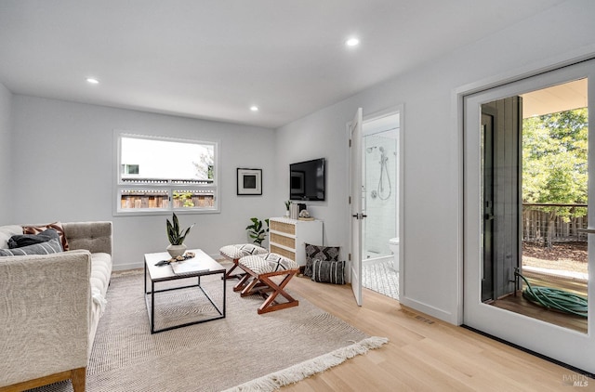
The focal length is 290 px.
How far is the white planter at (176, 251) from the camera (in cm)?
292.4
